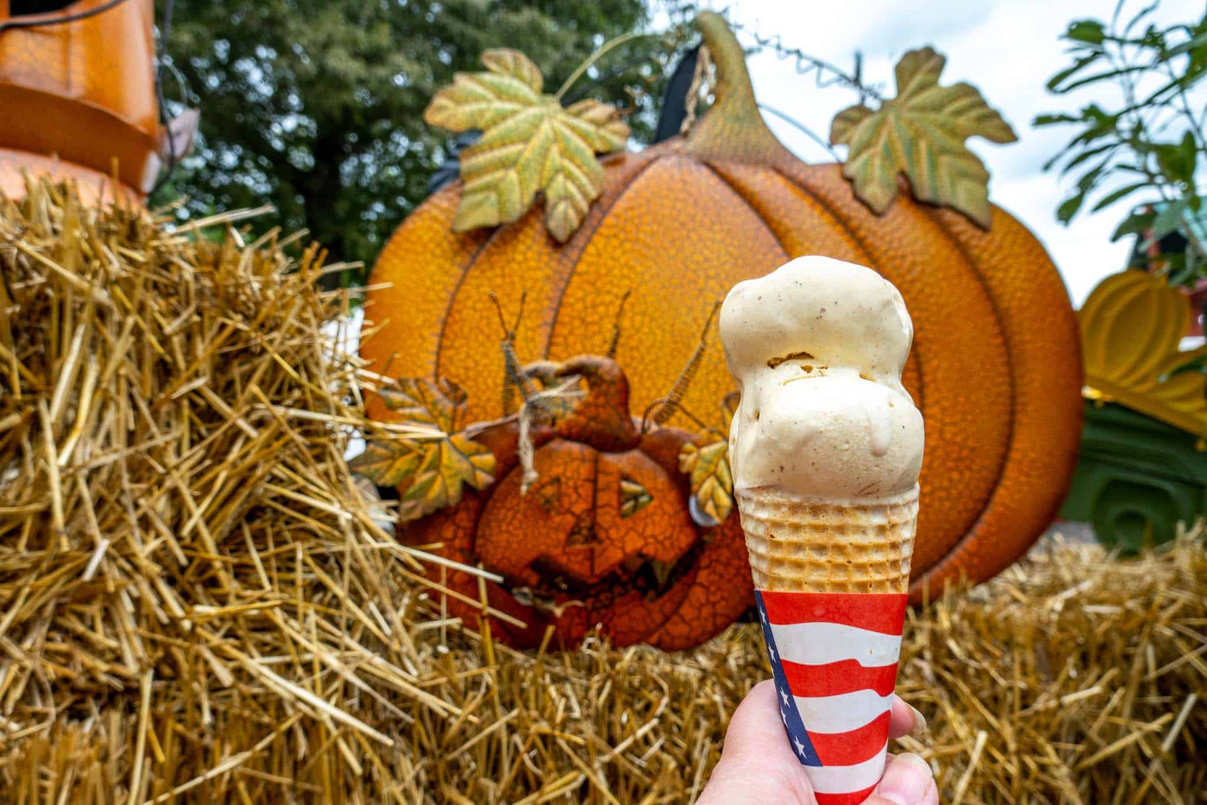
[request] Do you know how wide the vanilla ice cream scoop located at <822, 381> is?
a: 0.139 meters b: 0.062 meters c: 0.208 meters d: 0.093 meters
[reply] b
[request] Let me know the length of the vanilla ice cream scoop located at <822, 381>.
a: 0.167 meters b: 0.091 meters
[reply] b
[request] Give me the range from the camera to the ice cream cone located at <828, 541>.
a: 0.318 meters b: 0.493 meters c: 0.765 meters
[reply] a
